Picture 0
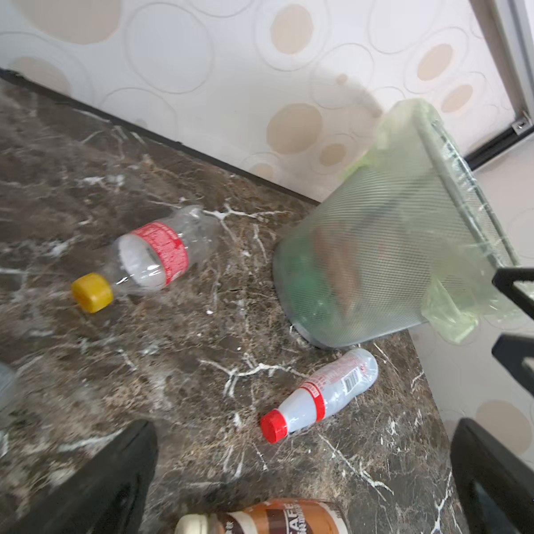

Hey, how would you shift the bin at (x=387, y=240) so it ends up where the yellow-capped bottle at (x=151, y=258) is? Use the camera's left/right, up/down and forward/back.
left by 24.1 centimetres; down by 2.0 centimetres; back by 5.1 centimetres
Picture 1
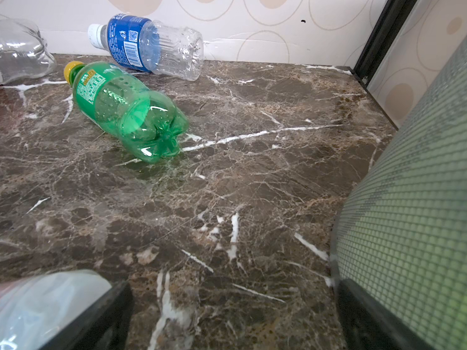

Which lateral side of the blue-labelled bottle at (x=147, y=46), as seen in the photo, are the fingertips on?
right
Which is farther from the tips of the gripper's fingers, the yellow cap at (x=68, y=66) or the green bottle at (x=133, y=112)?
the yellow cap
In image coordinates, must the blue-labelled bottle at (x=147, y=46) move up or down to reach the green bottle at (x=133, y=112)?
down
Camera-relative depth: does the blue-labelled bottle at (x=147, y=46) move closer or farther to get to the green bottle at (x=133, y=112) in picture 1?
closer
